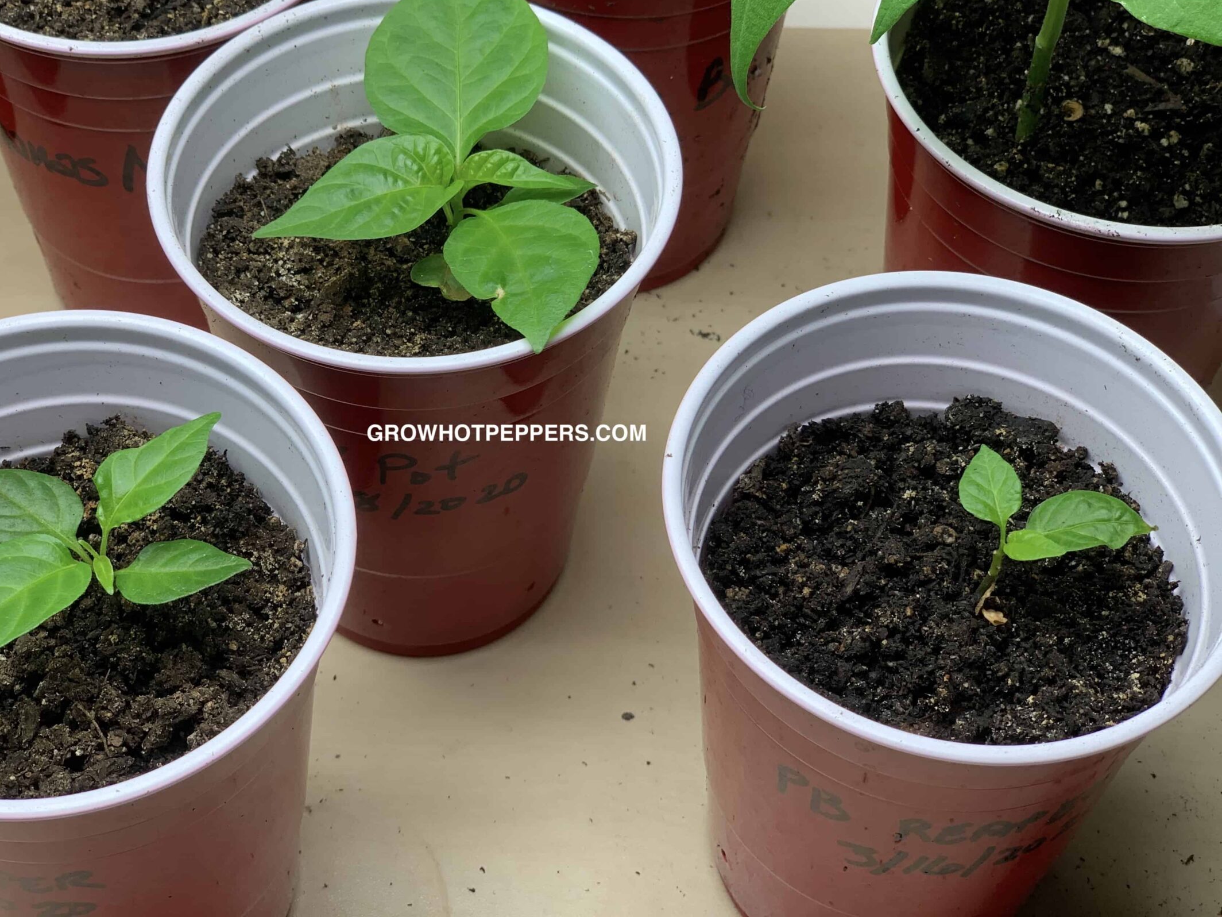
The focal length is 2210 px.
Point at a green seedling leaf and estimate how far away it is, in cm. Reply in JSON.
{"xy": [456, 58], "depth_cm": 38.4}
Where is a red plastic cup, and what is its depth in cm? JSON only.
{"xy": [472, 479], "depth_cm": 38.6}
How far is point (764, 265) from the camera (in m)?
0.497
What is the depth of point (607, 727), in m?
0.423
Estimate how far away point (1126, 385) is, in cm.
36.1
